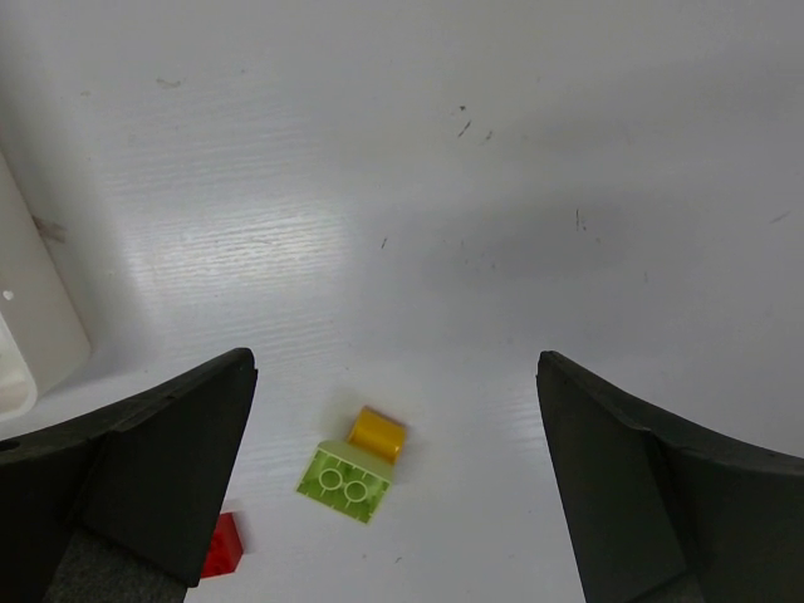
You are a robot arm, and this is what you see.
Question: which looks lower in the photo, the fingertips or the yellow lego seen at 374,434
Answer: the yellow lego seen at 374,434

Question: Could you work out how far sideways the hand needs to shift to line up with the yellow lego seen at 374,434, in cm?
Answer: 1.7cm to the left

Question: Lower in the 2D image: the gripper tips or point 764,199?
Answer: the gripper tips

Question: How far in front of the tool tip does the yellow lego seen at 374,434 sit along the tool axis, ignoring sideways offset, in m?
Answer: 0.047m

